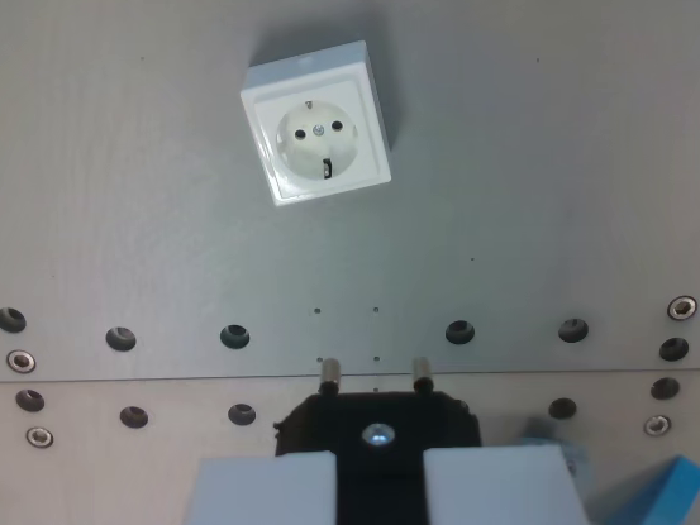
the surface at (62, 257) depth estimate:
46 centimetres.
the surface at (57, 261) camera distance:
46 centimetres.
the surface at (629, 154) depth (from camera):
43 centimetres.
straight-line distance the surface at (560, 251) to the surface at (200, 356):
23 centimetres.
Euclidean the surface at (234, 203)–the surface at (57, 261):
11 centimetres.
